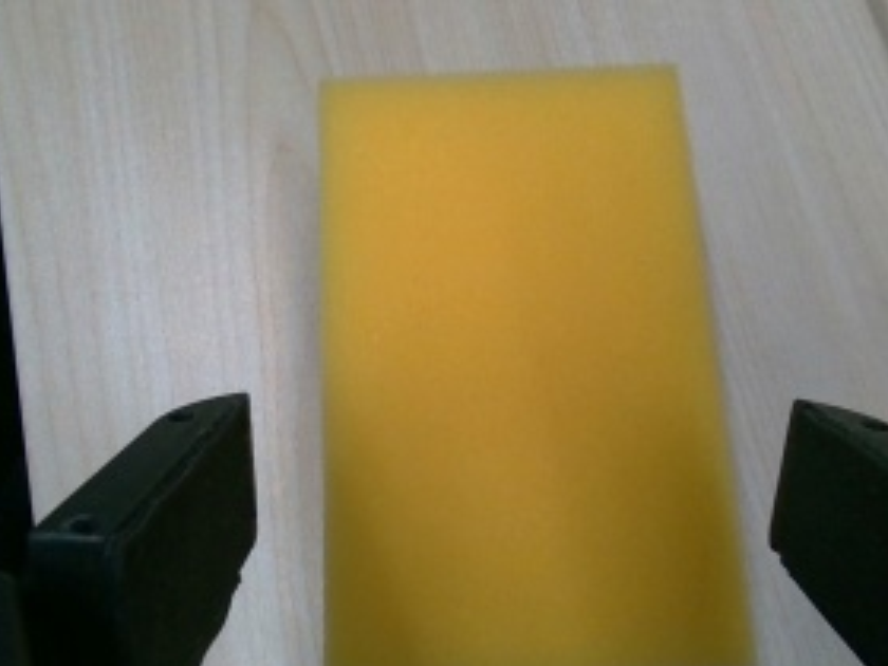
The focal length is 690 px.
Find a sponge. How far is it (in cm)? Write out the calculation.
Location: (534, 553)
Edge pixels: (325, 387), (714, 371)
Apparent size = sqrt((714 - 325)**2 + (387 - 371)**2) = 389 px
True size ~ 6.7 cm
Distance = focal length * true size / apparent size = 690 * 6.7 / 389 = 11.9 cm
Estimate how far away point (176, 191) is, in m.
0.164
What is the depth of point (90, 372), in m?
0.155
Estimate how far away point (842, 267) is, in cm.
15.9
